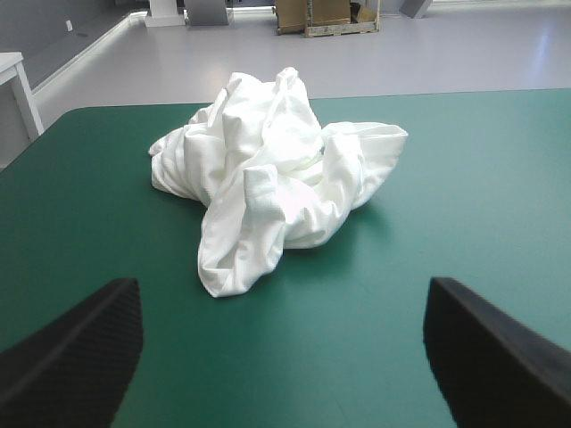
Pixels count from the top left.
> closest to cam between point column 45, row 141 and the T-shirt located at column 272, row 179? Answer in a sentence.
Of point column 45, row 141 and the T-shirt located at column 272, row 179, nearest the camera position is the T-shirt located at column 272, row 179.
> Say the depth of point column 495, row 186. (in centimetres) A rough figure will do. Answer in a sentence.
The camera is separated from point column 495, row 186 by 45 centimetres.
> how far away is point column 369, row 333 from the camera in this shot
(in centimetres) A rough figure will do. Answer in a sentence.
From the viewpoint of this photo, point column 369, row 333 is 29 centimetres away.
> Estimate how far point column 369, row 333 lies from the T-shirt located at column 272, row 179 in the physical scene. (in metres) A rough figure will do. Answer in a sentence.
Going straight from the T-shirt located at column 272, row 179 to point column 369, row 333 covers 0.12 metres.
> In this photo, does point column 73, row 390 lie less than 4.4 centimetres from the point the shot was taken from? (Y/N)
N
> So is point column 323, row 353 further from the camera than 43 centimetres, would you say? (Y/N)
N
